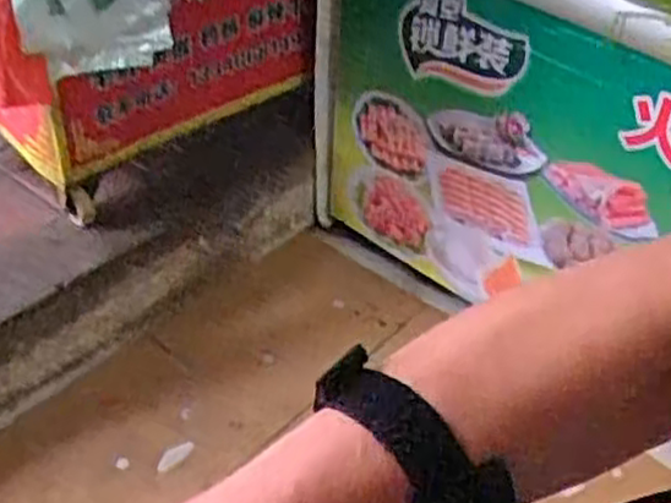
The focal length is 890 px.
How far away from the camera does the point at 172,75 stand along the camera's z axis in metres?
1.570

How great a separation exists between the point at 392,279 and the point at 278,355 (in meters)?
0.288

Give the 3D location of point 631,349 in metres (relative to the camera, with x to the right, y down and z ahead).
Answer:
(0.104, 0.034, 0.310)

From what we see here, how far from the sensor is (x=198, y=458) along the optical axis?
1.630 metres

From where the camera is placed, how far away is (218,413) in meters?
1.666

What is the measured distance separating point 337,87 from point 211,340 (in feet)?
1.841

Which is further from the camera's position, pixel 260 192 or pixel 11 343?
pixel 260 192

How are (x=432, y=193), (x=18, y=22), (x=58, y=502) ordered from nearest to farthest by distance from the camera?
(x=18, y=22), (x=58, y=502), (x=432, y=193)

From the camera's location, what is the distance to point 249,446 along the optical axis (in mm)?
1646

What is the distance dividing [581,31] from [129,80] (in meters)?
0.750

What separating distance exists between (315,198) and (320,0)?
1.419 ft

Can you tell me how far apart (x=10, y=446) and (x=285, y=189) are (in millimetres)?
713

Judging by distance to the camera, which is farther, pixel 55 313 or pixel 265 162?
pixel 265 162

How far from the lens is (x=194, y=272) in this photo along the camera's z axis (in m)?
1.811

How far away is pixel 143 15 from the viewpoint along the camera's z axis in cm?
138.3

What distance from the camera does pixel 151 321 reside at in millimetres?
1750

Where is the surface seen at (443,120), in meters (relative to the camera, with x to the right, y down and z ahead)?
(0.198, -0.240, 1.608)

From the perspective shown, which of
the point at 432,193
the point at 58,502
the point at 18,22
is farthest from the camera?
the point at 432,193

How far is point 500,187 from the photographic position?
5.249ft

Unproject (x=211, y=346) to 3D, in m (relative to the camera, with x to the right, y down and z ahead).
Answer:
(-0.242, 0.185, 1.786)

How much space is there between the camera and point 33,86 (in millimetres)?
1307

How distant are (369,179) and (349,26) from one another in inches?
12.51

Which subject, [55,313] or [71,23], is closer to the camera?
[71,23]
